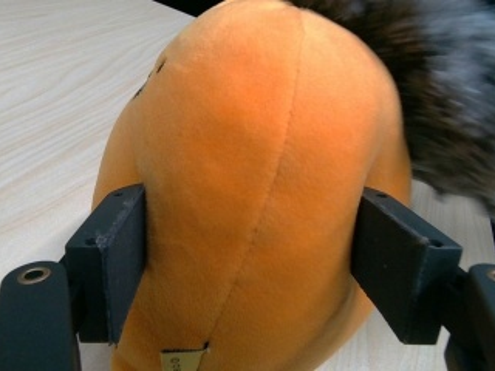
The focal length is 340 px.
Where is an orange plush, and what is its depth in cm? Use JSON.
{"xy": [257, 135], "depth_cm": 7.4}
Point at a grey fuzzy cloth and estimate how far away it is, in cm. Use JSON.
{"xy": [457, 50], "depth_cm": 10.6}
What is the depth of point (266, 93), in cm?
7.4
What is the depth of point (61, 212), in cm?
18.8
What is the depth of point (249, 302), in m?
0.080
